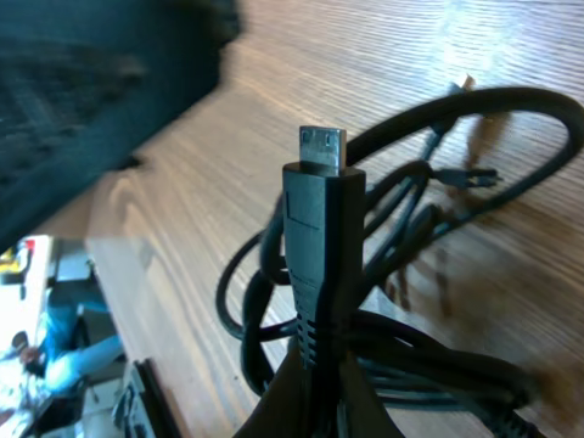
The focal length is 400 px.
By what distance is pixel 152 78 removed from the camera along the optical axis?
2.69 inches

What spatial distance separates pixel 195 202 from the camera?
0.422m

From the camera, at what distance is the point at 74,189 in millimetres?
76

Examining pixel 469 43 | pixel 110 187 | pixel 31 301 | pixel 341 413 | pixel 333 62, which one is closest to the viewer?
pixel 341 413

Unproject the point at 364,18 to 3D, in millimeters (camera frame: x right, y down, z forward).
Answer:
(46, -126, 244)

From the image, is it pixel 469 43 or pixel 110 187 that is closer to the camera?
pixel 469 43

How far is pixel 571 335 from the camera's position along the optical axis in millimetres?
149

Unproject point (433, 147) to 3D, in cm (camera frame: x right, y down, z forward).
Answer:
(7.3, -3.7, 19.8)

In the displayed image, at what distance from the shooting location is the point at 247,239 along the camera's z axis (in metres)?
0.340

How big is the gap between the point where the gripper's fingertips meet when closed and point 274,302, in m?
0.214

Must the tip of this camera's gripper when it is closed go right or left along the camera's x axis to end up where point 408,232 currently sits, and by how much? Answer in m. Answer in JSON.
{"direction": "right", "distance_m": 0.051}

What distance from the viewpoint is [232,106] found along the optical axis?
370 mm

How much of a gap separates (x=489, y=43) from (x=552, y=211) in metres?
0.086

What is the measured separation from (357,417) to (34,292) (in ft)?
7.877

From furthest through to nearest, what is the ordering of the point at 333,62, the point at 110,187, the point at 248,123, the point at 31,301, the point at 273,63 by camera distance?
the point at 31,301, the point at 110,187, the point at 248,123, the point at 273,63, the point at 333,62

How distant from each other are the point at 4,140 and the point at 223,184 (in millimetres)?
307

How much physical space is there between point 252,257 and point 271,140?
0.097 m

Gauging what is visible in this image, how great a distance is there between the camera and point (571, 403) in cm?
14.8

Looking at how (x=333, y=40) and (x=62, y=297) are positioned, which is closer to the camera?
(x=333, y=40)

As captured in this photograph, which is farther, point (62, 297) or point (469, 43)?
point (62, 297)

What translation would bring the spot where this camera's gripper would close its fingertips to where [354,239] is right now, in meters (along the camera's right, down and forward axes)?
(0.004, -0.031, -0.024)

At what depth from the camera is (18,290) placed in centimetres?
217.1

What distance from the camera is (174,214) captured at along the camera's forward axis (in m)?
0.464

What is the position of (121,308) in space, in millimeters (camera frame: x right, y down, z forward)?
(-254, 134, 610)

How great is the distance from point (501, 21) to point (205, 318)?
34.4cm

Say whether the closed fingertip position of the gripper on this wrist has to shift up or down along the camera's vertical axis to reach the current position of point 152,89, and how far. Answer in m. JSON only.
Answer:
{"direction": "up", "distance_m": 0.057}
